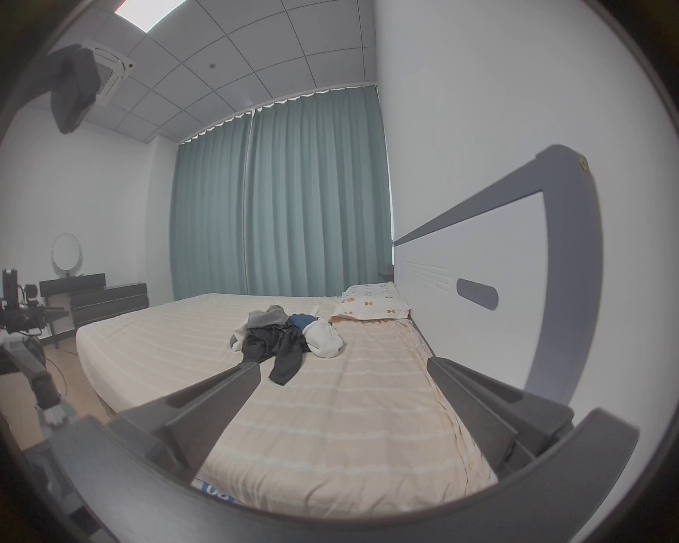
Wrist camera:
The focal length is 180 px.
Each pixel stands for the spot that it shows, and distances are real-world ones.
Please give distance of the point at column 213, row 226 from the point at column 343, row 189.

around 181.7cm

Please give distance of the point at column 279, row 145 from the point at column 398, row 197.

around 166.0cm

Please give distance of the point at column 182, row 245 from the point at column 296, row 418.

around 313.7cm

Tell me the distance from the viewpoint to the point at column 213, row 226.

around 216.8cm

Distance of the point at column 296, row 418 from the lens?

around 33.6cm

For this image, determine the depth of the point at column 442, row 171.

around 43.9cm

